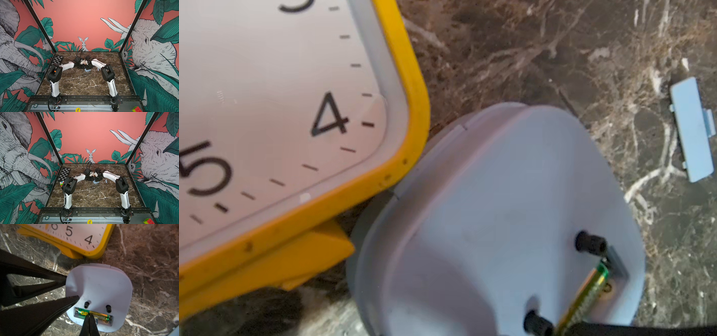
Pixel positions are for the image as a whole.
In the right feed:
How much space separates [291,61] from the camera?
7.9 cm

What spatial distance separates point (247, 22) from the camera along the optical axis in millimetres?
75

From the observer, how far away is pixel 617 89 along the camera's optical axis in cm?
18.0

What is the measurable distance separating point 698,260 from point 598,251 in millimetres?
162

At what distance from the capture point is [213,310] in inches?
3.86

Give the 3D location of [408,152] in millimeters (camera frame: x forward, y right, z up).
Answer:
(80, -9, 3)

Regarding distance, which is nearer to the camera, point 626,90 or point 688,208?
point 626,90

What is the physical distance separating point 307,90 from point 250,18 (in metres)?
0.018

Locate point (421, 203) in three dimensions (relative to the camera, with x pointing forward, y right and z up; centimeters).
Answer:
(9.0, -0.7, -0.9)

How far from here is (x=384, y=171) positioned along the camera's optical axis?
78mm

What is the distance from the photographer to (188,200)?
2.79 inches

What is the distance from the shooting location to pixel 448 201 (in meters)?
0.089

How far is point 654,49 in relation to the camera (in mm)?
193

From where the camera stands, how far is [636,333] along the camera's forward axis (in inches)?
3.76

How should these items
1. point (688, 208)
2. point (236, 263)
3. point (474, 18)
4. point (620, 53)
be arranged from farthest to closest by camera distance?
point (688, 208), point (620, 53), point (474, 18), point (236, 263)

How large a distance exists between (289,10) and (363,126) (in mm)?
30

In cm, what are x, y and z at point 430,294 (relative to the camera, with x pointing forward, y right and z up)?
(8.8, -0.5, -3.0)

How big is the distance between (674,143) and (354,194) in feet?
0.662

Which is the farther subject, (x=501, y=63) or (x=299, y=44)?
(x=501, y=63)

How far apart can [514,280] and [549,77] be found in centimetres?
9.4

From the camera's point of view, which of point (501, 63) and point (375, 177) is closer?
point (375, 177)

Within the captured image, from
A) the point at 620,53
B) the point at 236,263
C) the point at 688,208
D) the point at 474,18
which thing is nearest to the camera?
the point at 236,263
